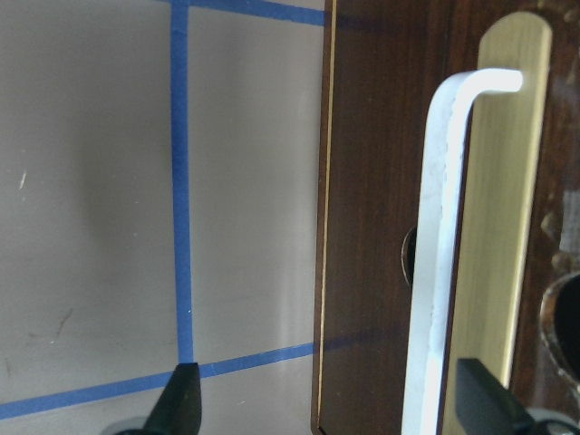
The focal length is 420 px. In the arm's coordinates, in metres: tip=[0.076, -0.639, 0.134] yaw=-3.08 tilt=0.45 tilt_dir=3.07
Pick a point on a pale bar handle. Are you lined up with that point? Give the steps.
Pale bar handle: at (444, 254)
Spot straight below the gripper: (224, 274)
Gap right in the image ≈ 0.038 m
Gap up in the image ≈ 0.045 m
Image right, in the arm's axes = (cos(yaw), sin(yaw)) = (cos(-3.08), sin(-3.08)) = (-0.998, -0.062)
Image up, in the arm's axes = (-sin(yaw), cos(yaw)) = (0.062, -0.998)
Move = gap right * image right + gap up * image up = 0.038 * (-0.998, -0.062) + 0.045 * (0.062, -0.998) = (-0.035, -0.047) m
Target = tip + move = (0.076, -0.639) + (-0.035, -0.047) = (0.041, -0.686) m
Distance to move = sqrt((-0.035)^2 + (-0.047)^2) = 0.059 m
Lined up (within 0.02 m)? 0.059 >= 0.02, so no
